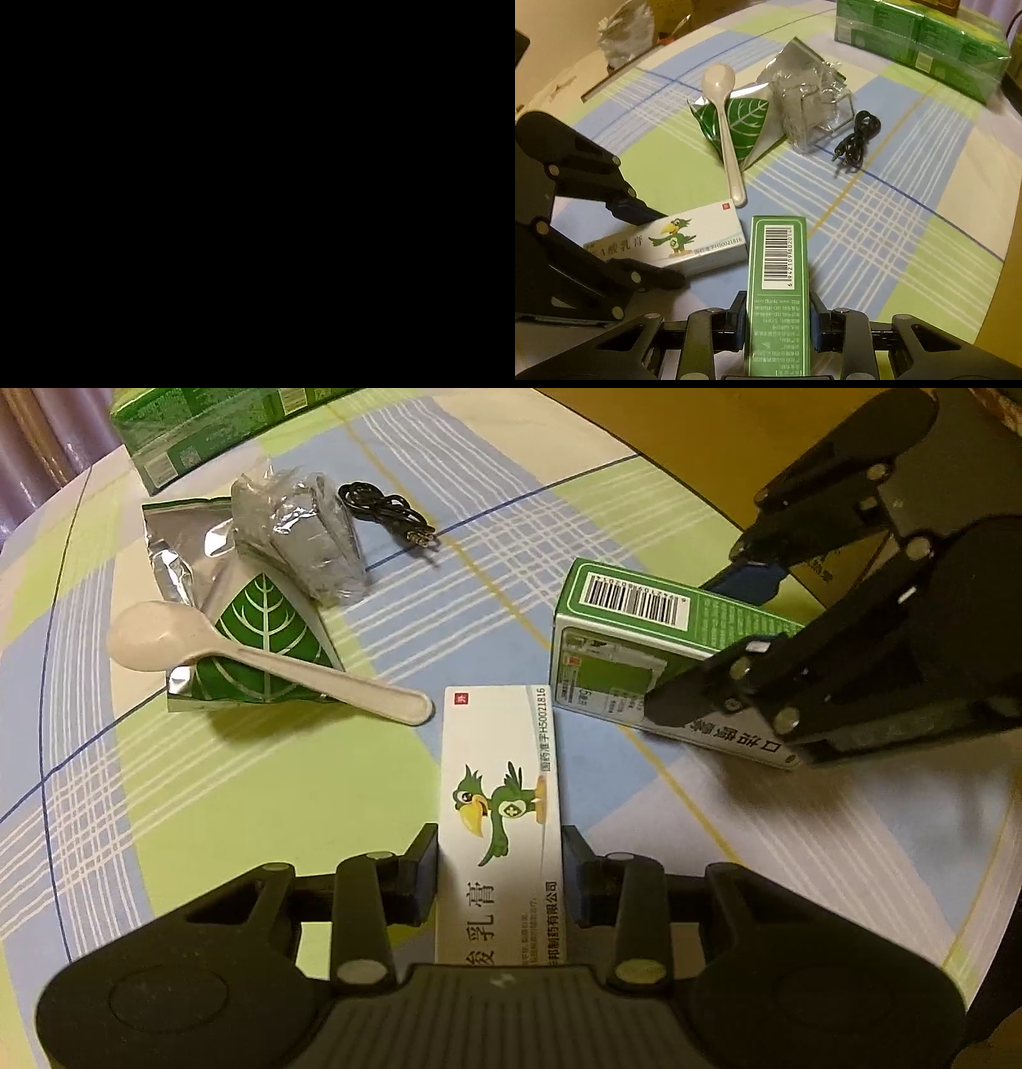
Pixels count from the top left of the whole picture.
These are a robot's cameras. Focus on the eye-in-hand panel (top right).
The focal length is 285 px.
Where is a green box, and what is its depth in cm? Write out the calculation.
Location: (778, 290)
Endpoints: (748, 295), (809, 296)
Apparent size = √((809 − 748)² + (296 − 295)²) = 61 px
True size ≈ 2.6 cm
Distance = focal length × true size / apparent size = 285 × 2.6 / 61 = 12.1 cm
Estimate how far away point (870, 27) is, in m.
0.314
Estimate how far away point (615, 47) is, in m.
0.781
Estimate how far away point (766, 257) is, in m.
0.130
